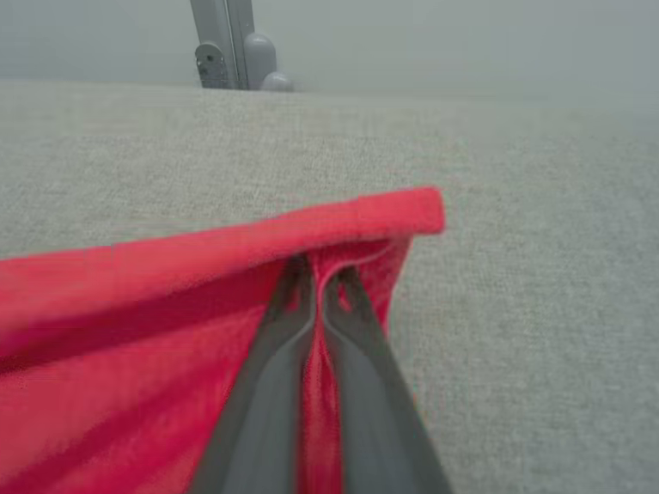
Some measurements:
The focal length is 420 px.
Q1. Please tell me the depth of pixel x=531, y=409 as seen from the camera. Reply in plain English.
A1. Roughly 13.8 cm from the viewpoint.

Q2. How far is pixel x=628, y=27 from where the picture was taken? Reply in plain English.
A2. Depth: 47.3 cm.

Q3. What's the depth of pixel x=328, y=126 in this frame? Reply in plain English.
A3. Around 22.1 cm.

Q4. Is distance camera to pixel x=130, y=481 smaller than 8 cm?
A4. No

Q5. Estimate the camera's range to pixel x=78, y=486. Reply in plain English.
A5. It's 11.7 cm away.

Q6. I need to know which of pixel x=406, y=350 and pixel x=612, y=115 is farther from the camera. Reply in plain English.
A6. Pixel x=612, y=115 lies farther out.

